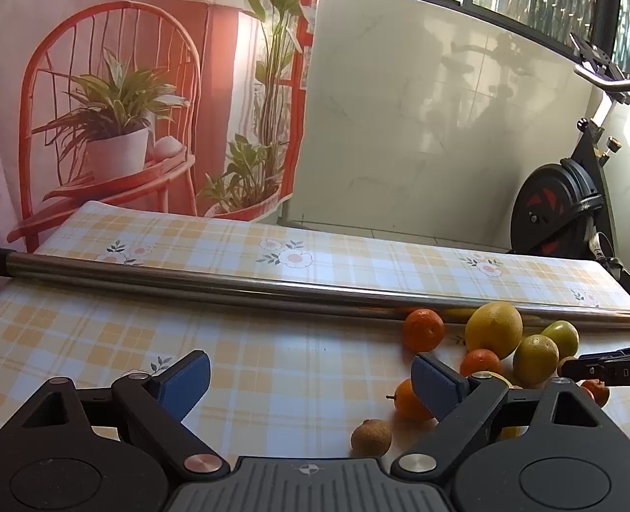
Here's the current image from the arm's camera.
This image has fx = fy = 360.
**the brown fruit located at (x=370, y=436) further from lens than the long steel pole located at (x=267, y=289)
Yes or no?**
No.

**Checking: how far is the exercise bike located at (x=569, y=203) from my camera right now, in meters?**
1.035 meters.

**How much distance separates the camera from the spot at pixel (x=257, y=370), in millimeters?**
274 millimeters.

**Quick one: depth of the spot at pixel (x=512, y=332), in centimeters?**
28.8 centimeters.

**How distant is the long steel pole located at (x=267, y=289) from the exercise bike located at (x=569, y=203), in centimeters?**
119.2 centimeters.

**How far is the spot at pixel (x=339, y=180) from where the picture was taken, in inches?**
55.8 inches.

